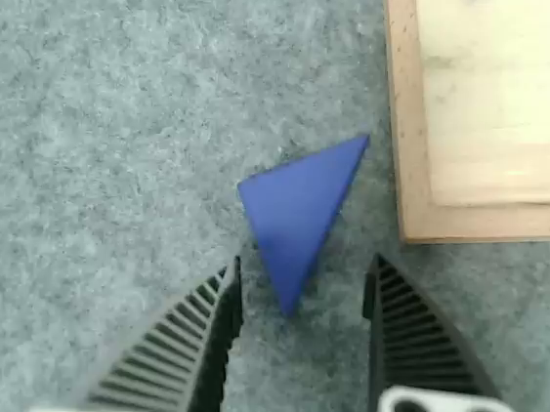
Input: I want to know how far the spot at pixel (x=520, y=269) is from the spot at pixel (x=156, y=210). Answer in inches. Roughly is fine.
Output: 4
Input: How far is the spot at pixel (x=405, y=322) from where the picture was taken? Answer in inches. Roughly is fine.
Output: 4
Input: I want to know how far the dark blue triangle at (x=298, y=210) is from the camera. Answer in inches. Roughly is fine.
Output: 5
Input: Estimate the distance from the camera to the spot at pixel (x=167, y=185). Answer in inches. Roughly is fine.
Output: 5
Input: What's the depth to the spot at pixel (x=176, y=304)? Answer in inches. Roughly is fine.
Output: 4
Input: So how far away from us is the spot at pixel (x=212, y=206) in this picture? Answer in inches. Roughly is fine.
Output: 5
